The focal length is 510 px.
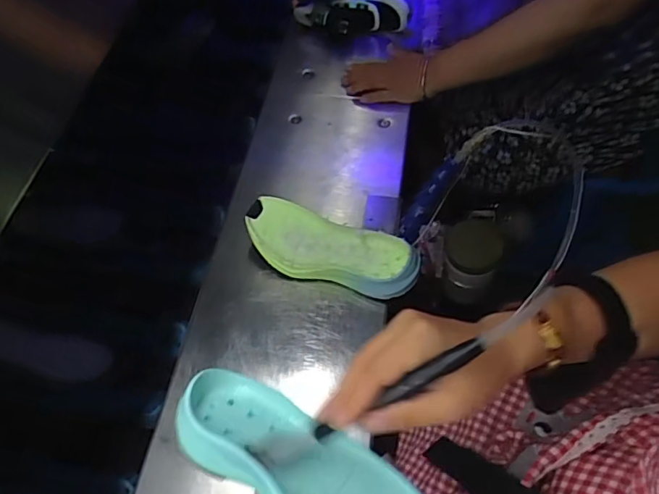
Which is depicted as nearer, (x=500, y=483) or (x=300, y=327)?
(x=500, y=483)

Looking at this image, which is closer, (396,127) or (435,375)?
(435,375)

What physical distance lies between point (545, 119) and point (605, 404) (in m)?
0.613

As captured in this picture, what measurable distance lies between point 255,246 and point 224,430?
0.330m

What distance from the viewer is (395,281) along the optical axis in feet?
1.976

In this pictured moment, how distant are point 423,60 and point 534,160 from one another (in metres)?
0.329

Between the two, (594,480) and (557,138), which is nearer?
(594,480)

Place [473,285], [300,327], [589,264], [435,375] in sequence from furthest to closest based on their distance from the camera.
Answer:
[589,264] → [473,285] → [300,327] → [435,375]

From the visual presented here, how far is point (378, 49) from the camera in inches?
34.28

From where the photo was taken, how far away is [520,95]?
912mm

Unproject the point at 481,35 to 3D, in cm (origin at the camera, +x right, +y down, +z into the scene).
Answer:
(20.7, -28.8, 69.5)

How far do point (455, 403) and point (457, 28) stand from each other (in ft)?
2.628

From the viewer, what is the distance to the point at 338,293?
25.32 inches

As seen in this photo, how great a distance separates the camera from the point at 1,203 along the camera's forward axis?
690 millimetres

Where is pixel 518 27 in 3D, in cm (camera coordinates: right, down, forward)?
(24.6, -28.6, 66.6)

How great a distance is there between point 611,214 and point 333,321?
1.889ft

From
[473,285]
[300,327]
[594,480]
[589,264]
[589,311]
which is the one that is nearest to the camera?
[589,311]

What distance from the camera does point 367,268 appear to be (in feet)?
2.078

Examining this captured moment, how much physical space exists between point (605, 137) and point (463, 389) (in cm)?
79.2

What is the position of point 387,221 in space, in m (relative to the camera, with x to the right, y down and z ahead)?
(0.079, -0.035, 0.694)

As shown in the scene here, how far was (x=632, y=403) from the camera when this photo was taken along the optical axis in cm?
43.1

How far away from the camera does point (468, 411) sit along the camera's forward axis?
30.1cm

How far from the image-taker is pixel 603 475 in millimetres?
389
